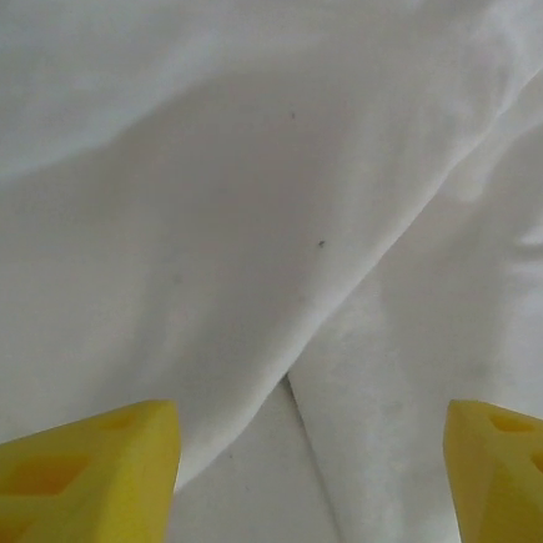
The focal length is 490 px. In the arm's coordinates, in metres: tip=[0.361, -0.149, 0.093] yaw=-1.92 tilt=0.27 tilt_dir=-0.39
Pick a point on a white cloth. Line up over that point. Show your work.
White cloth: pixel (391, 174)
Where the gripper would land: (309, 319)
Offset right in the picture: about 0.025 m
Offset up in the picture: about 0.046 m
Picture right, in the arm's axes = (cos(yaw), sin(yaw)) = (cos(-1.92), sin(-1.92)) = (-0.342, -0.940)
Picture up, in the arm's axes = (-sin(yaw), cos(yaw)) = (0.940, -0.342)
Move = offset right * picture right + offset up * picture up = 0.025 * (-0.342, -0.940) + 0.046 * (0.940, -0.342) = (0.035, -0.039) m
Target = tip + move = (0.361, -0.149) + (0.035, -0.039) = (0.396, -0.188) m
Length of the move = sqrt(0.035^2 + (-0.039)^2) = 0.052 m
Lined up to begin with (within 0.02 m)? 0.052 >= 0.02, so no
